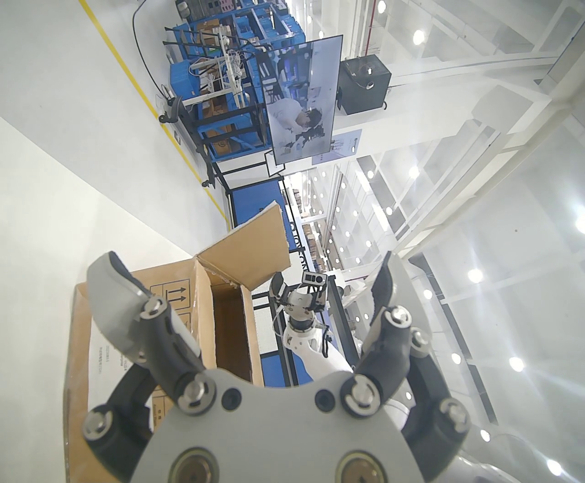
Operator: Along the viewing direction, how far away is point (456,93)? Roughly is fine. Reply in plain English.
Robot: The camera is separated from point (456,93) by 11 feet.
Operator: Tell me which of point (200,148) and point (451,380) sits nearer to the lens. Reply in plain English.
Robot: For point (200,148) versus point (451,380), closer to the camera is point (200,148).
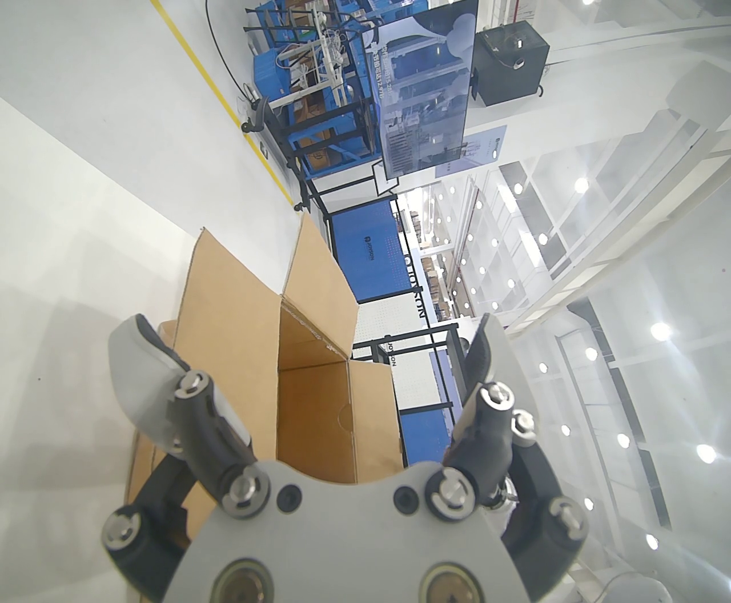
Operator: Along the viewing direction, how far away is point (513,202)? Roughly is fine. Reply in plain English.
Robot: The camera is separated from point (513,202) by 16 feet.
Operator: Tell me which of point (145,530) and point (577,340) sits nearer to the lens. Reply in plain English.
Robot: For point (145,530) versus point (577,340), closer to the camera is point (145,530).
